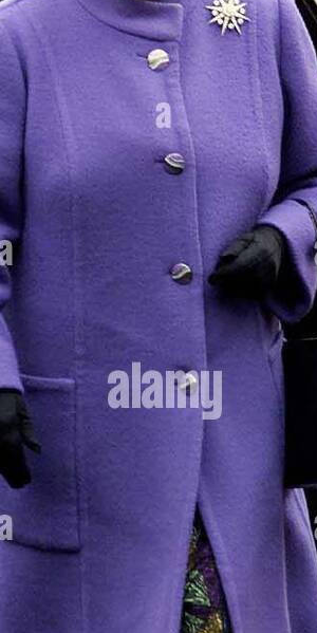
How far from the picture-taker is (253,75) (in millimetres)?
4162

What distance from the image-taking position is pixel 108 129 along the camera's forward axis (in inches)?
159

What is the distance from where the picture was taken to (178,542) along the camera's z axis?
4.00 m

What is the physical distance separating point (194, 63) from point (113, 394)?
483 mm

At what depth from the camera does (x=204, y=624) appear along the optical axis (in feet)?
13.2

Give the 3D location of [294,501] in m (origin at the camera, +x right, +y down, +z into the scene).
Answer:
(0.19, 0.26, 4.20)

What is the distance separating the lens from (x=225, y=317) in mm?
4089

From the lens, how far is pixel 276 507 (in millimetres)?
4102

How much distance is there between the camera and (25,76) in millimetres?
4072

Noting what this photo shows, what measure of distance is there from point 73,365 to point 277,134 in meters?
0.44

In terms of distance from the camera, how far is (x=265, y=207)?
414cm

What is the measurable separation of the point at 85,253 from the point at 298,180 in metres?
0.37

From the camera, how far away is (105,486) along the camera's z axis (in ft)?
13.2

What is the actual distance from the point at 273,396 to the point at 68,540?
13.8 inches

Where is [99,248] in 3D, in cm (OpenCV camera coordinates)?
(-8, -9, 403)

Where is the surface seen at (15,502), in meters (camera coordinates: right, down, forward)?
(-0.20, 0.26, 4.09)

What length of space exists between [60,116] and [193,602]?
69 cm

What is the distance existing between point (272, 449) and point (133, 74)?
552mm
